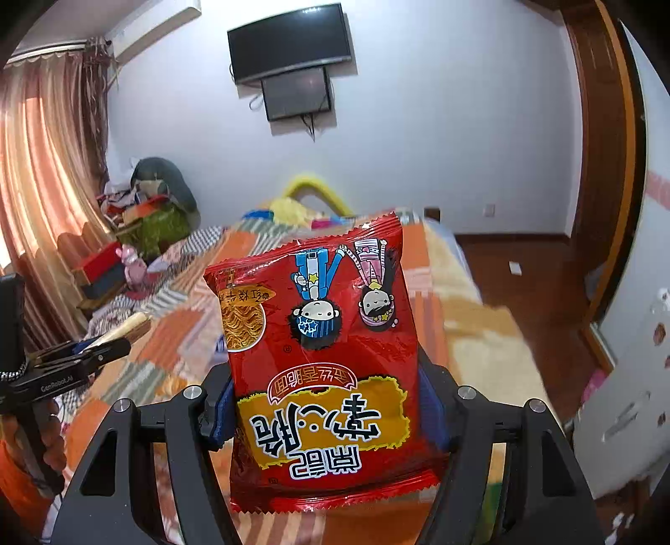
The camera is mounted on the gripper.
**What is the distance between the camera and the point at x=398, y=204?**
1.593 meters.

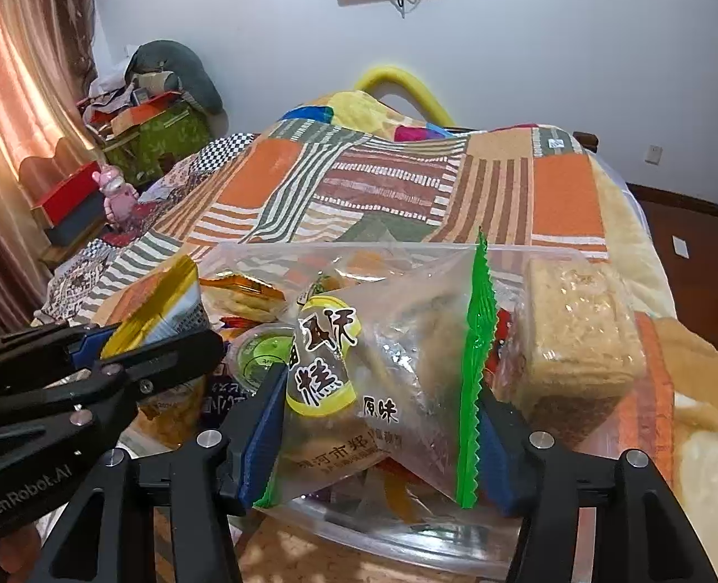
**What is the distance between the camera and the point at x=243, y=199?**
0.574 meters.

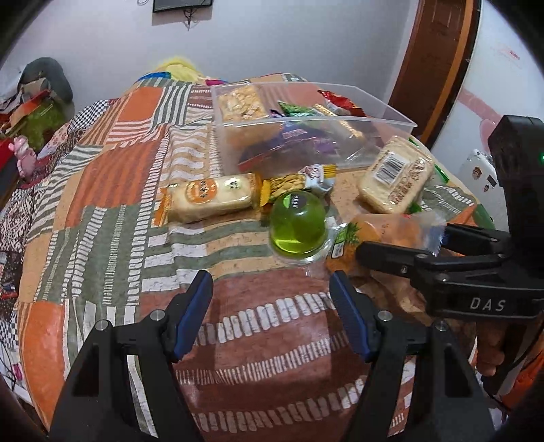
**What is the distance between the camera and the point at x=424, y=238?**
0.125 meters.

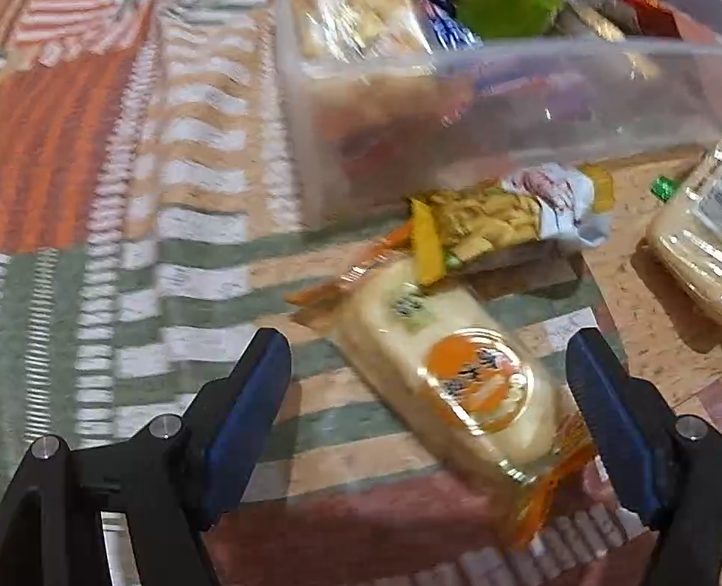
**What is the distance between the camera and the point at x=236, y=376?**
0.098 meters.

